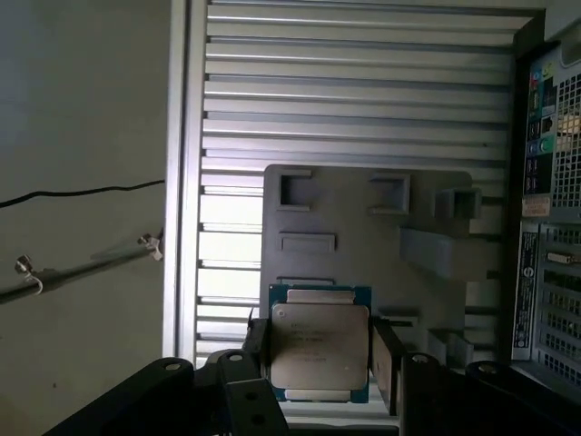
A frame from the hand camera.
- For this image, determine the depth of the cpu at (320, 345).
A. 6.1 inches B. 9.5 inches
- A
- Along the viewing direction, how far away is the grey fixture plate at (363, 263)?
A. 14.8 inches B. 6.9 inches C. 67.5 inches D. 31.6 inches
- A
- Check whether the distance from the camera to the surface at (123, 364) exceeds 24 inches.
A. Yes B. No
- A
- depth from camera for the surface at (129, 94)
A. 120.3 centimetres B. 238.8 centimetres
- A
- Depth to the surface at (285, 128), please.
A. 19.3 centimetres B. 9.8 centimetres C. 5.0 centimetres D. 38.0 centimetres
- D
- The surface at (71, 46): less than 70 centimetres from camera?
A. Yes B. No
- B
